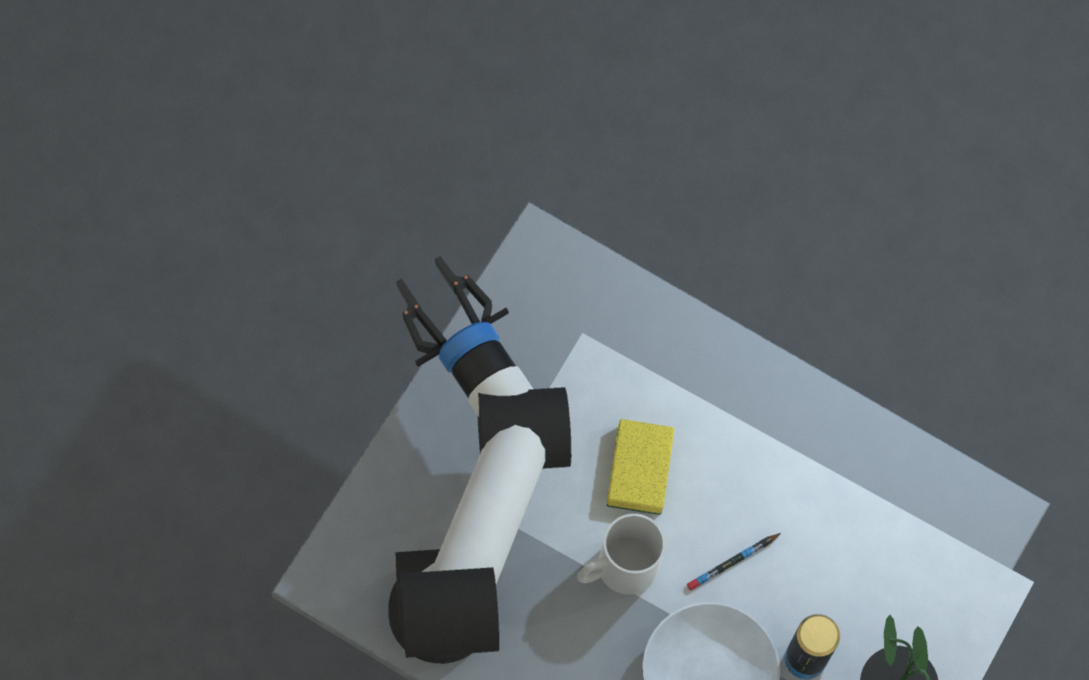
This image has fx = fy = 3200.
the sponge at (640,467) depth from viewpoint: 4.06 m
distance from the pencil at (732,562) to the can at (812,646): 0.20 m
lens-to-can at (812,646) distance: 3.89 m
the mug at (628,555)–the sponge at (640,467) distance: 0.11 m
